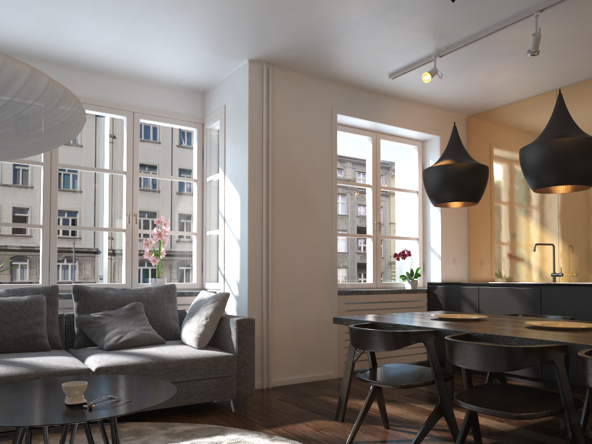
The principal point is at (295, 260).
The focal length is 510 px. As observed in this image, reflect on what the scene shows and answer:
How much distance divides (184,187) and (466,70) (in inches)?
2022

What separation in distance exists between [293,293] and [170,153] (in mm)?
52170

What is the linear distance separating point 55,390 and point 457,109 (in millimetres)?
4987

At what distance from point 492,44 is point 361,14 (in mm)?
1199

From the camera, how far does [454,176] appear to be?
10.2ft

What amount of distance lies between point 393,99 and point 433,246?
5.39 feet

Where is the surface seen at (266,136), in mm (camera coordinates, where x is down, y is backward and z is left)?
(-1061, -4382, 255)

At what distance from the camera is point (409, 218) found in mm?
22689

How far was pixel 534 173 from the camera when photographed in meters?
2.67

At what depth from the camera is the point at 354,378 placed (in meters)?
4.76

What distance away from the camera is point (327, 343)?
473cm

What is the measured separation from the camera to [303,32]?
3.86 metres

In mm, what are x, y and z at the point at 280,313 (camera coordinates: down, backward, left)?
(464, -4458, 134)

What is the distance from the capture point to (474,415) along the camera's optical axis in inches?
101

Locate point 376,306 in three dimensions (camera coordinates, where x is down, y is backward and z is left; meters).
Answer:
(0.45, -5.06, -0.80)

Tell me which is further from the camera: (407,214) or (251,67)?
(407,214)

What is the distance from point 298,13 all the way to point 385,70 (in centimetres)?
127

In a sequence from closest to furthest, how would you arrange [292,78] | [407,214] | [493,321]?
[493,321]
[292,78]
[407,214]

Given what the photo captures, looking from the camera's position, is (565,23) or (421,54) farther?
(421,54)

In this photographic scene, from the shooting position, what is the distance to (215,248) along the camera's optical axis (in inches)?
1177

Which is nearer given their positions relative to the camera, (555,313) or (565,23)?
(565,23)

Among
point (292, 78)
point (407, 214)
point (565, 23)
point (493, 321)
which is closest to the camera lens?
point (493, 321)

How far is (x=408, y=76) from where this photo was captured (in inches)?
185
